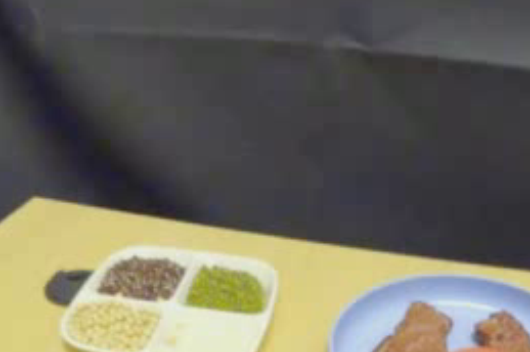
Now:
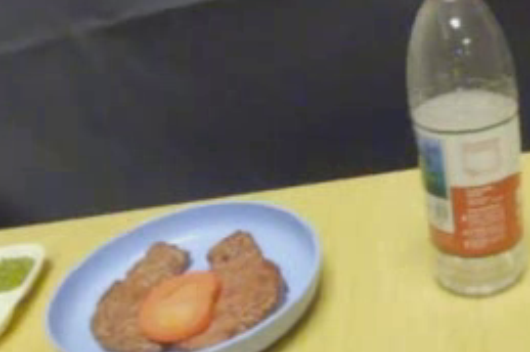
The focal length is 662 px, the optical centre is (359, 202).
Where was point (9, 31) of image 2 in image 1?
[255, 21]
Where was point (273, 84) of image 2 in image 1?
[504, 159]
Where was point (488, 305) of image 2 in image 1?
out of view
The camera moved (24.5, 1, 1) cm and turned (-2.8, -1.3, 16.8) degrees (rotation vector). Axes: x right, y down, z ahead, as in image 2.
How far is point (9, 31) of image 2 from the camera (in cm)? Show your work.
Same point in image 1: (255, 21)
Lens distortion: too large to triangulate
Depth ≈ 66.7 cm
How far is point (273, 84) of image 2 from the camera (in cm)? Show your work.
Same point in image 1: (504, 159)
Lens distortion: too large to triangulate
Depth ≈ 71.0 cm
